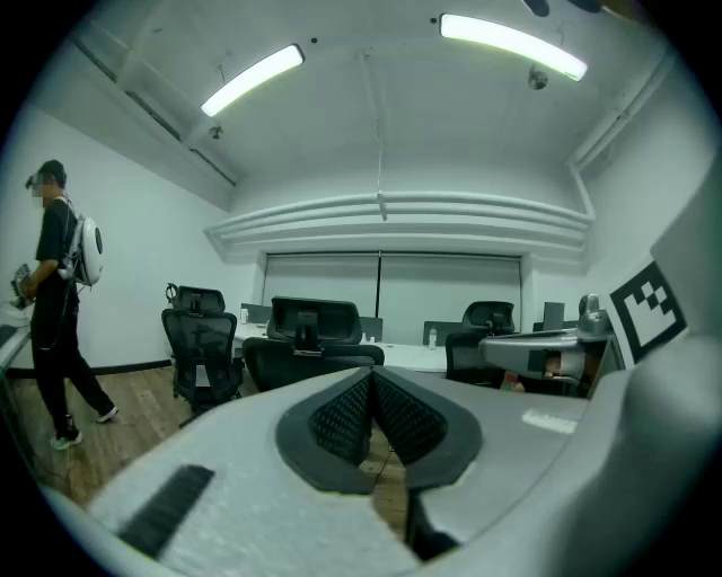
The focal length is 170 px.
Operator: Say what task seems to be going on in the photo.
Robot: No clear task can be seen; the gripper is empty while a person stands at the left holding a device.
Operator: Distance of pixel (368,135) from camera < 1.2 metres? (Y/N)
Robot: N
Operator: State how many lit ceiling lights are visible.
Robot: Two lights
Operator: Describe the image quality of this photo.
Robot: It is a wide fisheye view with strong curved distortion and dark corners.
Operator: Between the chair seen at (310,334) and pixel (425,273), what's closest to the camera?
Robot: chair seen at (310,334)
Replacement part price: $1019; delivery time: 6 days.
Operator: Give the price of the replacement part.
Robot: $1019
